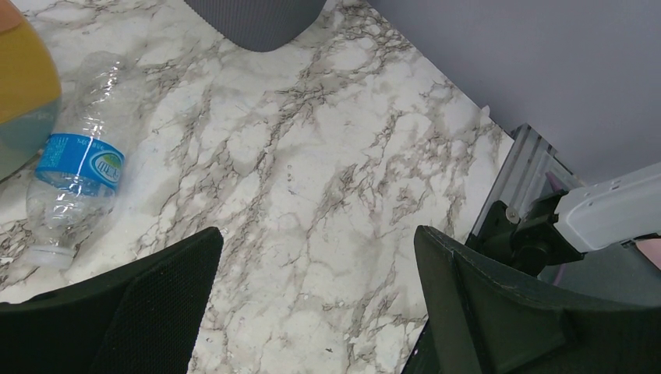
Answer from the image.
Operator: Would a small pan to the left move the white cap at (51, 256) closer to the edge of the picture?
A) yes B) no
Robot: B
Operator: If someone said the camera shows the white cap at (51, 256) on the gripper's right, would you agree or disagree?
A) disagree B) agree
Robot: A
